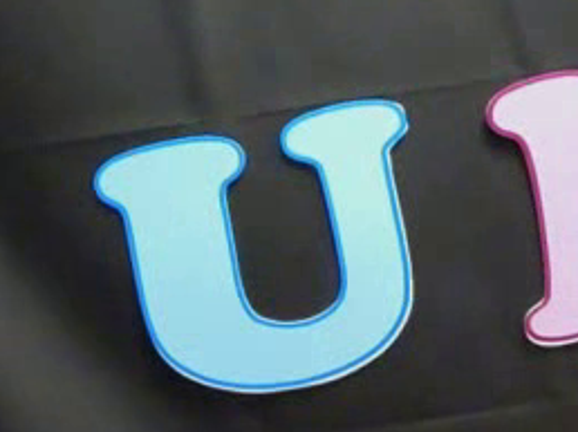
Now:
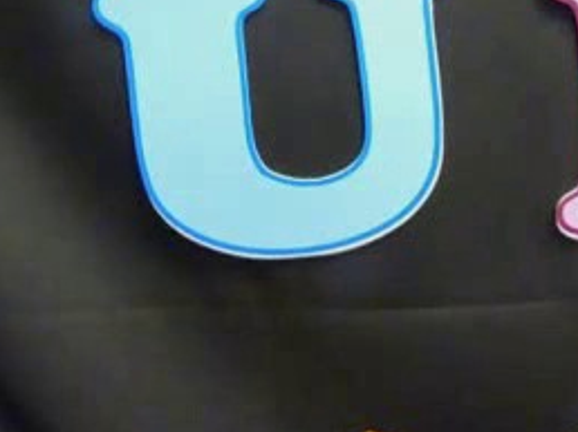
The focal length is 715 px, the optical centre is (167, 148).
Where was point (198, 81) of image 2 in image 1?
[191, 246]
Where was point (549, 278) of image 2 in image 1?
[527, 383]
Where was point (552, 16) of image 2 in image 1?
[500, 153]
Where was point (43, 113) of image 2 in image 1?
[58, 275]
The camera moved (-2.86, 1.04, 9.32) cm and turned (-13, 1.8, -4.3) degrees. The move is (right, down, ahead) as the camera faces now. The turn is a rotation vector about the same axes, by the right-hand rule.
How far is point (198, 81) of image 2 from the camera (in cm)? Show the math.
In image 1: (191, 246)
Lens distortion: too large to triangulate
Estimated depth ≈ 64.9 cm
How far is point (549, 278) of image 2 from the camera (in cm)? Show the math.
In image 1: (527, 383)
Lens distortion: too large to triangulate
Estimated depth ≈ 59.1 cm
